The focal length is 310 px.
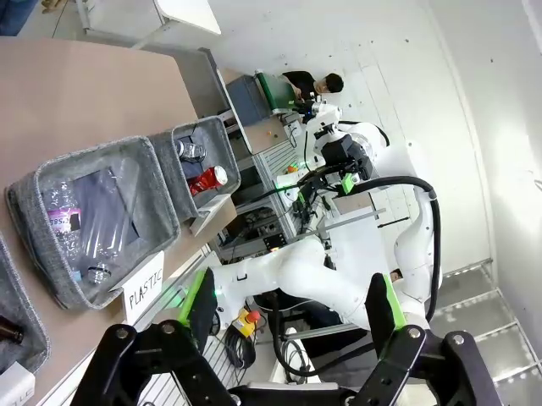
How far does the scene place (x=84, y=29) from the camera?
1.542 metres

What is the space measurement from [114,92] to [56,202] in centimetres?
34.1

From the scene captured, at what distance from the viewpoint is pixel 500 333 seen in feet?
7.166

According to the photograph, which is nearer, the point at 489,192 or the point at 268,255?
the point at 268,255

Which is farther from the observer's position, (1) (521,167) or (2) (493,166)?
(2) (493,166)

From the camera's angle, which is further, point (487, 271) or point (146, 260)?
point (487, 271)

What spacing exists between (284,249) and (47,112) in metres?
0.693

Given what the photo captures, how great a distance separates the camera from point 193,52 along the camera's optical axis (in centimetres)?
294.7

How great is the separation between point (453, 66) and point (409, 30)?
0.586 metres

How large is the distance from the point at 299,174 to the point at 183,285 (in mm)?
1212

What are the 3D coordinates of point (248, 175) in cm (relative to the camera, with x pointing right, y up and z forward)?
(-14.3, 20.4, 193.7)

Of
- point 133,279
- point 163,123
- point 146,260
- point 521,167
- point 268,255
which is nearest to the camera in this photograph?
point 133,279

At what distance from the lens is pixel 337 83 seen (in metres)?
2.860

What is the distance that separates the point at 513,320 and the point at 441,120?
222.0cm

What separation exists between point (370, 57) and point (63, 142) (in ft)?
9.796

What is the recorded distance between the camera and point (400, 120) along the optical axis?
9.511 ft

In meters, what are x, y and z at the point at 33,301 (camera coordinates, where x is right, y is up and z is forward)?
(-0.357, -0.141, 0.347)

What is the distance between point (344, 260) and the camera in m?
1.851

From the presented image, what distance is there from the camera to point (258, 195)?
192.4 cm

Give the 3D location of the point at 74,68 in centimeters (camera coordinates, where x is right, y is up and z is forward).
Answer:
(-42.9, 30.4, 52.7)

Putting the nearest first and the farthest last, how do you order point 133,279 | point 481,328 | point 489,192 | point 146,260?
1. point 133,279
2. point 146,260
3. point 481,328
4. point 489,192

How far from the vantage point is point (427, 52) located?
100.64 inches

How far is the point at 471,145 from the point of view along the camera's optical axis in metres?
2.775
